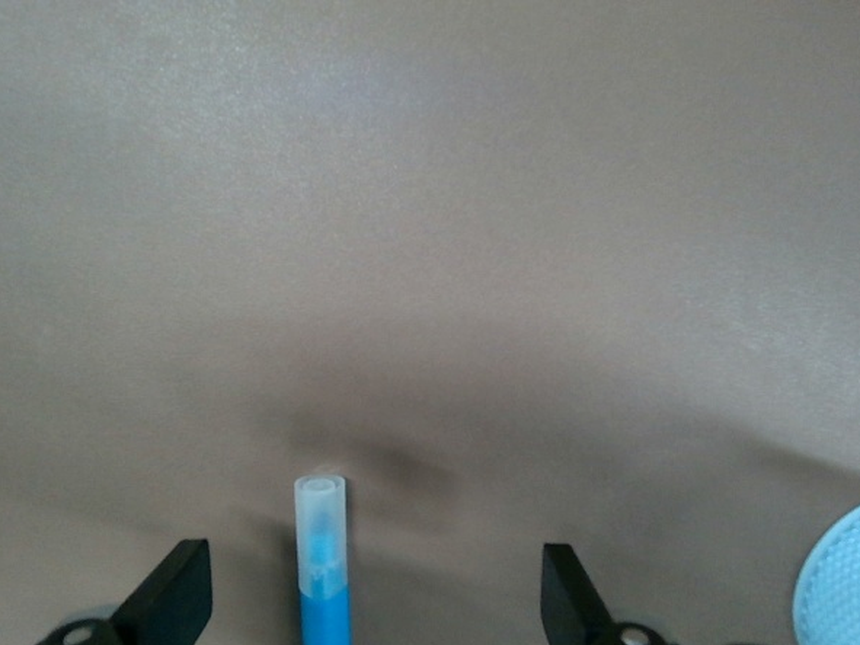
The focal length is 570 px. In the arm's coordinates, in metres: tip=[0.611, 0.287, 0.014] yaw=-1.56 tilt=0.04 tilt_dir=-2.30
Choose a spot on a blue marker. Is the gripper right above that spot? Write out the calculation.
Blue marker: pixel (320, 494)
Where the gripper would land: (384, 530)
Error right in the picture ≈ -0.019 m
Error up in the picture ≈ 0.016 m
Picture right, in the arm's axes = (cos(yaw), sin(yaw)) = (cos(-1.56), sin(-1.56)) = (0.011, -1.000)
Picture up, in the arm's axes = (-sin(yaw), cos(yaw)) = (1.000, 0.011)
Move = error right × picture right + error up × picture up = -0.019 × (0.011, -1.000) + 0.016 × (1.000, 0.011) = (0.016, 0.019) m
Goal = tip + move = (0.611, 0.287) + (0.016, 0.019) = (0.627, 0.306) m
Distance to move = √(0.016² + 0.019²) = 0.025 m
Lined up (within 0.02 m)? 0.025 ≥ 0.02, so no
